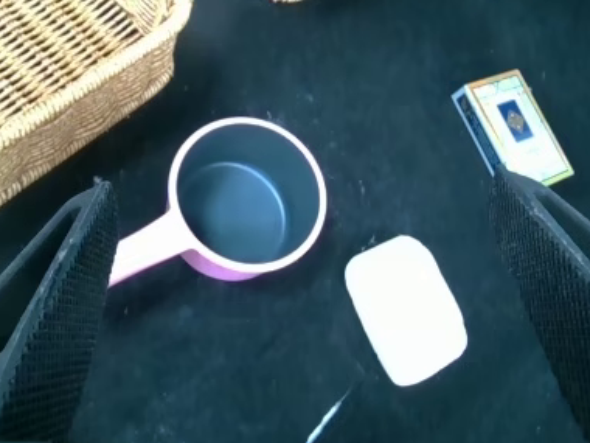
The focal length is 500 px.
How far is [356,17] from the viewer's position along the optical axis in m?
0.393

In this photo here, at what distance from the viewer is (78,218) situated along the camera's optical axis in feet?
0.301

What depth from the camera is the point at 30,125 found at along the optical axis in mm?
224

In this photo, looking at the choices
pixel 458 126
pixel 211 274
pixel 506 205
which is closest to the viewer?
pixel 506 205

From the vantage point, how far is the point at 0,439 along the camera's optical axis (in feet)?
0.195

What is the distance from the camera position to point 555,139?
40.8 cm

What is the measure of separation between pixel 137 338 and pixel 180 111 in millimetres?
145

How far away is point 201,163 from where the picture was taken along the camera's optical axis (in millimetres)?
303

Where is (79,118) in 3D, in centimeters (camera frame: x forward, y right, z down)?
(26.2, -11.6, -5.5)

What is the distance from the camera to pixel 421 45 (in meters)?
0.408

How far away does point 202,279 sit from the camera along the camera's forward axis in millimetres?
299

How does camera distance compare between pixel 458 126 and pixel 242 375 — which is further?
pixel 458 126

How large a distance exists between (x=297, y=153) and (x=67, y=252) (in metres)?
0.217

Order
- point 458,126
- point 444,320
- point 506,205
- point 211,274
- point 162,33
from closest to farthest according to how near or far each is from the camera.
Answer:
point 506,205 < point 162,33 < point 211,274 < point 444,320 < point 458,126

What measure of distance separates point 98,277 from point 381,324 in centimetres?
24.3

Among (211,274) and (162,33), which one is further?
(211,274)

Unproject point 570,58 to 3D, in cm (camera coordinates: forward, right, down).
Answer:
(46.7, 25.0, -14.9)

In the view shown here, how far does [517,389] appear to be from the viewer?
0.352 m

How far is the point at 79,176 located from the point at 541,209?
0.258m

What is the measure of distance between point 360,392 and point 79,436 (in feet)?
0.535

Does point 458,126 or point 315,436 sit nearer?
point 315,436

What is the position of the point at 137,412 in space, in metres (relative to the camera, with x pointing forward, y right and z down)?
(0.269, -0.086, 0.104)

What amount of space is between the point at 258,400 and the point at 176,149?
6.29 inches
